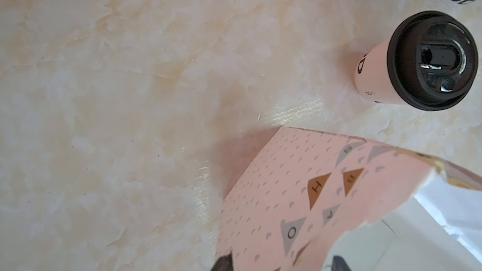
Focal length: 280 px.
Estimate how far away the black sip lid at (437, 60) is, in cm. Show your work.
True size: about 8.3 cm
Endpoints: (387, 60), (477, 60)
Size in pixels = 477 - 387 = 90 px
Distance = focal length * true size / size in pixels = 280 * 8.3 / 90 = 25.8 cm
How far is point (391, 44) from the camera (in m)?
0.26
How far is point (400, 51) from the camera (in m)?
0.25
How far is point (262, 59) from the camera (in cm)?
34.4
